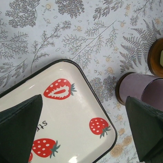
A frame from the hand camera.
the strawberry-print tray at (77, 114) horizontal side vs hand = Left.
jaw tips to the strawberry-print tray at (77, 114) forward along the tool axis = 81 millimetres.
